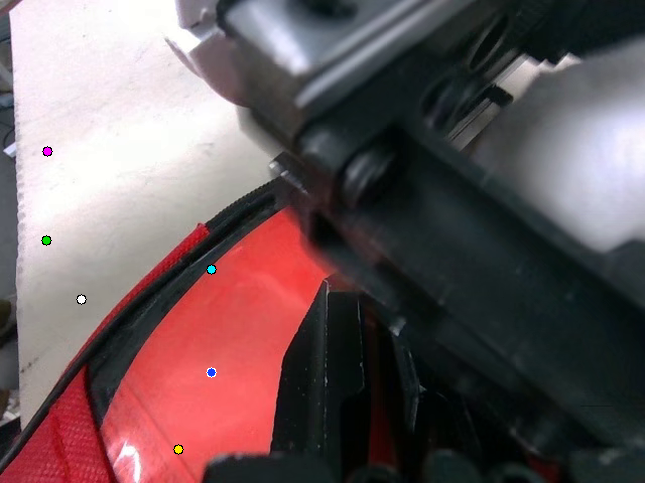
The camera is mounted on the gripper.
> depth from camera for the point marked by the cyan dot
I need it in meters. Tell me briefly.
Roughly 0.120 m.
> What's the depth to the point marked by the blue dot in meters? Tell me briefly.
Looks like 0.100 m.
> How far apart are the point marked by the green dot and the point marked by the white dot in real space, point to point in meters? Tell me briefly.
Roughly 0.041 m.
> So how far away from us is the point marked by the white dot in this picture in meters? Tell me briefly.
About 0.145 m from the camera.
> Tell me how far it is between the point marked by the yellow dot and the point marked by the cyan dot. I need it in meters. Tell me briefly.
Just about 0.050 m.
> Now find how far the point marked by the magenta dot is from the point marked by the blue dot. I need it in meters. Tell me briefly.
Straight line: 0.171 m.
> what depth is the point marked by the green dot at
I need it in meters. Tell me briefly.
About 0.166 m from the camera.
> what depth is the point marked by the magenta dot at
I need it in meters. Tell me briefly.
Maybe 0.202 m.
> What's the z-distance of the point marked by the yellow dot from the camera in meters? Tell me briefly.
I'd say 0.090 m.
